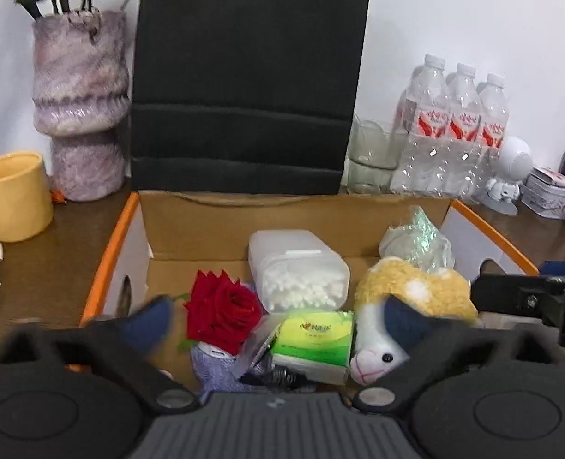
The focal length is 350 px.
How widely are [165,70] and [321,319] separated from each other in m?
0.297

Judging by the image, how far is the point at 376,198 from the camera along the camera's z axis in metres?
0.327

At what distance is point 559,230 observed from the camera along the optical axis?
49.6 centimetres

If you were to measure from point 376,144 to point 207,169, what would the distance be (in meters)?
0.256

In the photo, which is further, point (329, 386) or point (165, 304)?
point (329, 386)

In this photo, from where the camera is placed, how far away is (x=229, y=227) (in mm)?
312

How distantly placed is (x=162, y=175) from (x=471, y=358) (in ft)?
1.233

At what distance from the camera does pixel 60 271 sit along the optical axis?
0.280 m

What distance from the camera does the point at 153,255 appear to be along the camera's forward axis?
0.310 m

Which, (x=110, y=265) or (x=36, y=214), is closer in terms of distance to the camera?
(x=110, y=265)

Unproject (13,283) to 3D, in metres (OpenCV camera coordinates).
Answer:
(-0.255, 0.055, 0.251)

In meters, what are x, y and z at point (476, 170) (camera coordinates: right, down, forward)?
(0.329, -0.097, 0.512)

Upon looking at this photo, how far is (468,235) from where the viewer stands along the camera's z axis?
323 mm

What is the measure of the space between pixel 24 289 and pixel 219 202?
0.673 ft

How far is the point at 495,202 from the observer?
53.4 cm

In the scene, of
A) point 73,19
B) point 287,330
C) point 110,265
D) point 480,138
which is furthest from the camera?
point 480,138

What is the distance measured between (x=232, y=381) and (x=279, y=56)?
1.028 feet

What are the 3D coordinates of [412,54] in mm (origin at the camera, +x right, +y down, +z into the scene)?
(199, -263, 448)

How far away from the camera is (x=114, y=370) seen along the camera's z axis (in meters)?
0.066

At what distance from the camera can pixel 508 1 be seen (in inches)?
15.60

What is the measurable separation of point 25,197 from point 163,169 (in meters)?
0.167

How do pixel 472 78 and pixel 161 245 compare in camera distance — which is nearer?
pixel 161 245

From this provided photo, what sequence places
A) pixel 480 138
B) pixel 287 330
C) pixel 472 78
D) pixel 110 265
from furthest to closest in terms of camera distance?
pixel 480 138 > pixel 472 78 > pixel 287 330 > pixel 110 265
